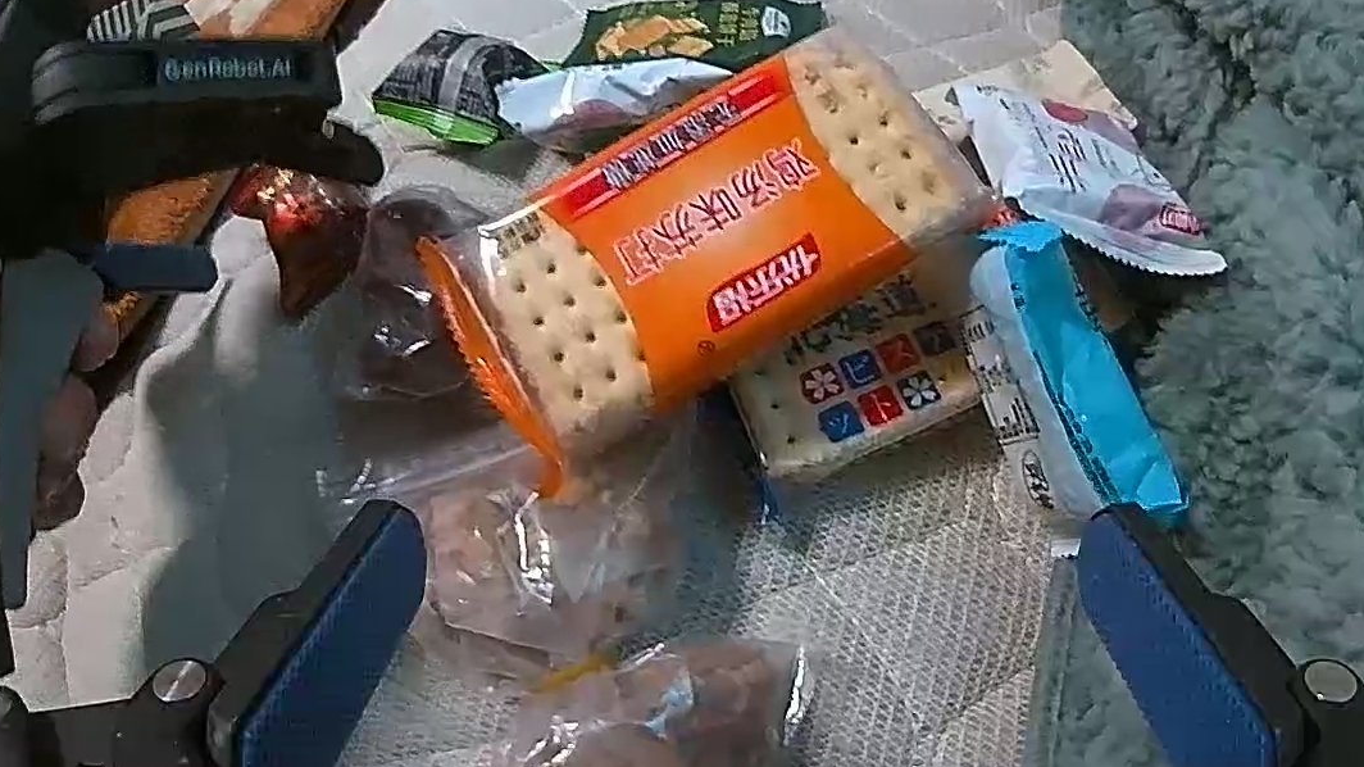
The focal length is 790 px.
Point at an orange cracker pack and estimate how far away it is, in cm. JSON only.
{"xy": [721, 263], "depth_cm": 16.1}
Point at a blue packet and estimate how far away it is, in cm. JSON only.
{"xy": [1067, 404], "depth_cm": 15.4}
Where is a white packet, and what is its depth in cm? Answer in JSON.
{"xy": [1080, 186], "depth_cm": 17.9}
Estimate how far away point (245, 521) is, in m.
0.204
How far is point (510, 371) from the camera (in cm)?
16.0
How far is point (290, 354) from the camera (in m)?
0.240
